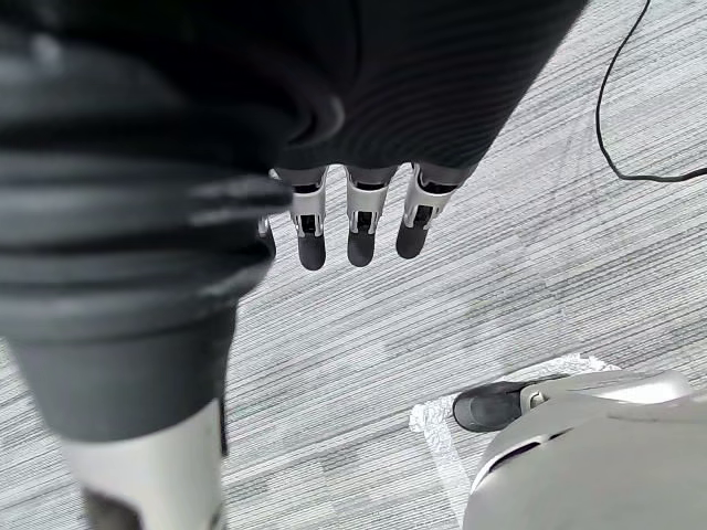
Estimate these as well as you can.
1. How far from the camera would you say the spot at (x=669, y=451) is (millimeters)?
153mm
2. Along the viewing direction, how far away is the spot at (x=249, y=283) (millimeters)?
60mm
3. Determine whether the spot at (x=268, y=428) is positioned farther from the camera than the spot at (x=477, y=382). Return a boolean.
true
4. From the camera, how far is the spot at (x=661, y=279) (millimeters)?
470mm
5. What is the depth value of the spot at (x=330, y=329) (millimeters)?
602mm
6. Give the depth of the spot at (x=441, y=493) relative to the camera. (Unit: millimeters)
517mm
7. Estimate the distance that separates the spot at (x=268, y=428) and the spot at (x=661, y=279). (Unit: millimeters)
667mm
